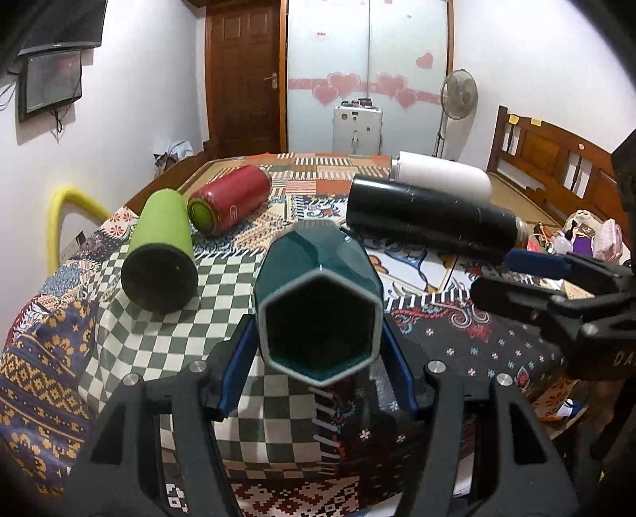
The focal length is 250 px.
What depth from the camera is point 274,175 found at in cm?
97.5

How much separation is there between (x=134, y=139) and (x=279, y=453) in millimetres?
1843

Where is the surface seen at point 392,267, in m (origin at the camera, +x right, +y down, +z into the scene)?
(0.069, 0.010, 0.220)

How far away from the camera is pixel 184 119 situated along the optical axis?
6.062 feet

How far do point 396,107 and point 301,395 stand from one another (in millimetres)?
2260

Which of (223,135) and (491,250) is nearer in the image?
(491,250)

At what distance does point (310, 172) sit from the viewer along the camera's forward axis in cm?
101.0

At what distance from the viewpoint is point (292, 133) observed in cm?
192.3

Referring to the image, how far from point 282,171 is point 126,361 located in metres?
1.00

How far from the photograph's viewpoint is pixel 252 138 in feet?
7.91

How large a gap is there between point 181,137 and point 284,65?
1.16 m

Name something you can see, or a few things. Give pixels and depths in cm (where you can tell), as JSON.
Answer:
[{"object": "yellow curved tube", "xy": [53, 221]}, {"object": "patterned tablecloth", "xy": [131, 349], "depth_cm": 13.5}, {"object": "dark teal hexagonal cup", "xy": [318, 274], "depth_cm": 8.4}]

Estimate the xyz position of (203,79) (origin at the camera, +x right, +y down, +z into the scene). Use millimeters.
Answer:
(-1249, -1920, 1919)

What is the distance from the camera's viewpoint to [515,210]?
2.784 ft

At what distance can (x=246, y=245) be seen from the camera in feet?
0.82

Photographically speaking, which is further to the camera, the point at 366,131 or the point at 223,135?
the point at 223,135

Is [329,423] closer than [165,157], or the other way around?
[329,423]

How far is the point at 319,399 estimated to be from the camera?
4.73 inches
